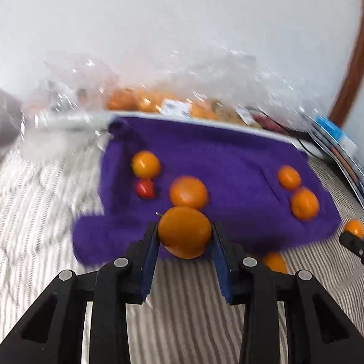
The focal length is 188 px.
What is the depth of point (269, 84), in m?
0.41
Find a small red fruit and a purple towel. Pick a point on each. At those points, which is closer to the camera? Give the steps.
Small red fruit: pixel (144, 188), depth: about 20.4 cm
Purple towel: pixel (218, 153), depth: about 31.1 cm
Comparison: 20.4 < 31.1
Closer to the camera: small red fruit
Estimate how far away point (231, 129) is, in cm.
32.0
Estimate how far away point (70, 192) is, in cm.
20.5
